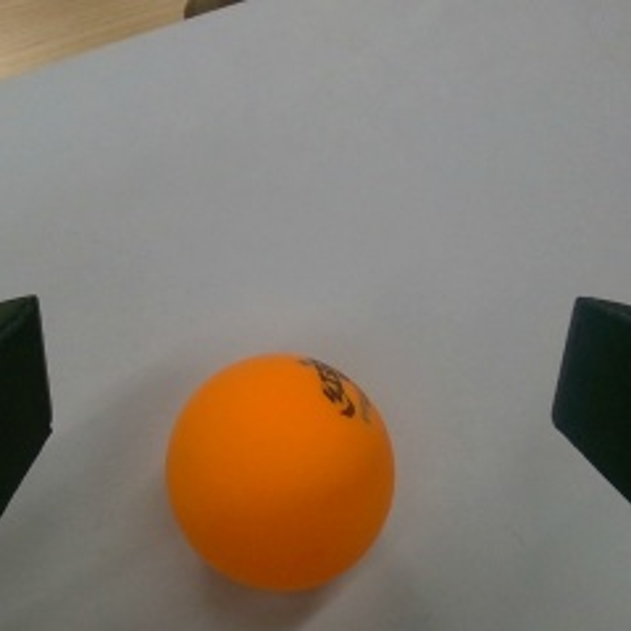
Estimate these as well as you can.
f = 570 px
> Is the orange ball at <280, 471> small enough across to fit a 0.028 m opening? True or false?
False.
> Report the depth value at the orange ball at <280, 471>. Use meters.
0.089 m or so.
